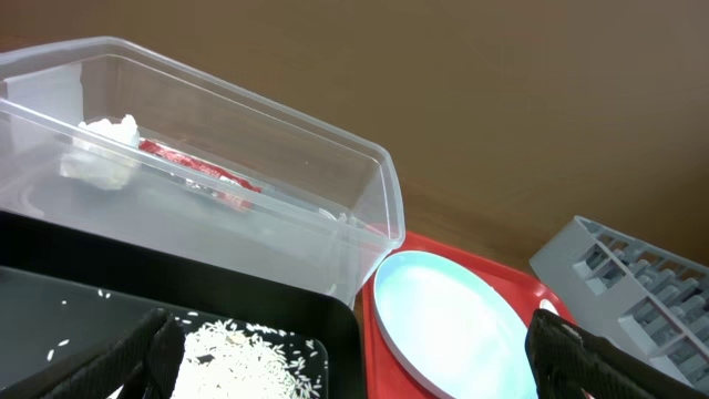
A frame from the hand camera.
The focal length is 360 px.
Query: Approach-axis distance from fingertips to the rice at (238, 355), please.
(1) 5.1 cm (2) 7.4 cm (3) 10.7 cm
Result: 3
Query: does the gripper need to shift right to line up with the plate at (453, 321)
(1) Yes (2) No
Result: 1
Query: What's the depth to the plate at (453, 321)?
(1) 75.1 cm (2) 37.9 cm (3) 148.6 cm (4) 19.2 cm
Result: 2
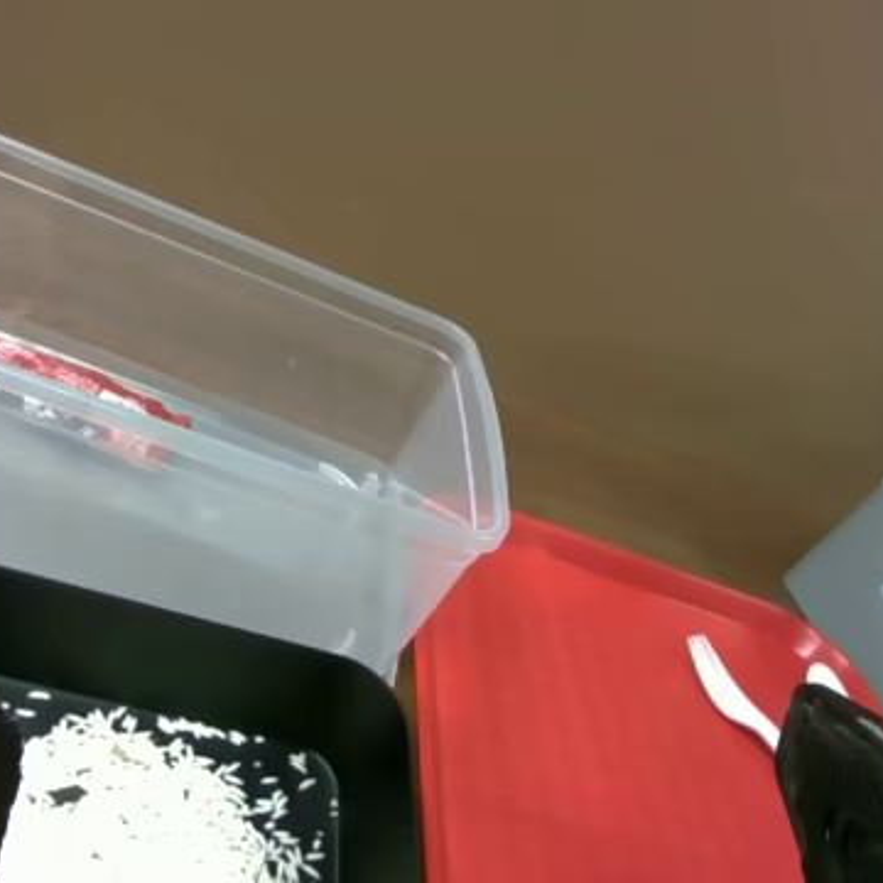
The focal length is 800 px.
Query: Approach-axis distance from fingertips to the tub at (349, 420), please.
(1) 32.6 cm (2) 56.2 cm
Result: 1
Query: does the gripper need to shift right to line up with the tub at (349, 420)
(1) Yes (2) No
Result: 2
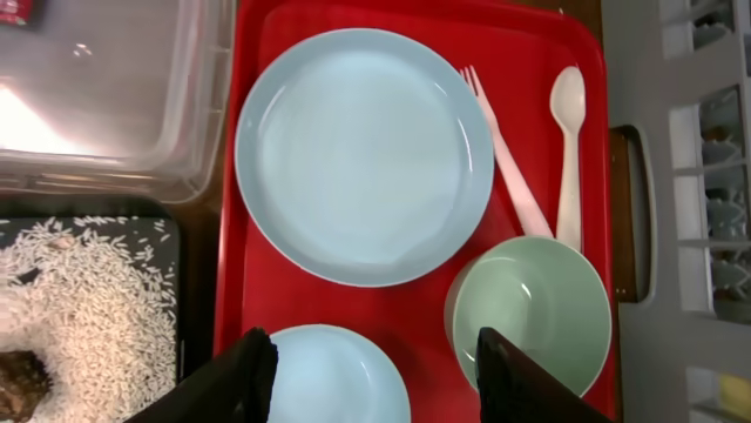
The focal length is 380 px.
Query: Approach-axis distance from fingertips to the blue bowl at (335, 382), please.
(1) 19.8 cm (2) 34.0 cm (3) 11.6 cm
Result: 3
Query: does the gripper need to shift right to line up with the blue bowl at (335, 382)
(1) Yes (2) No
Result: 2
